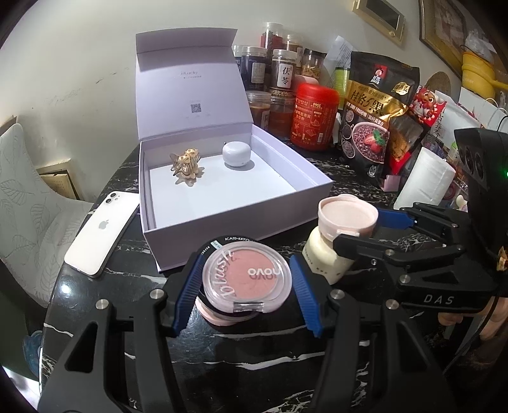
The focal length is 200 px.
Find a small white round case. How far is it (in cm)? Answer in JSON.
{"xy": [237, 154], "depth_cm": 32.0}
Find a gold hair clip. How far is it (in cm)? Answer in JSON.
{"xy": [186, 166], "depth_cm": 28.7}
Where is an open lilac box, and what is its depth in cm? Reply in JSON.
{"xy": [238, 222], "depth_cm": 19.2}
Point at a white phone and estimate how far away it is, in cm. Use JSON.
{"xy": [102, 232], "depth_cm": 19.9}
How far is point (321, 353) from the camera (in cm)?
12.7
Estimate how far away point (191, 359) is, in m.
0.119
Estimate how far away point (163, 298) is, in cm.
7.1
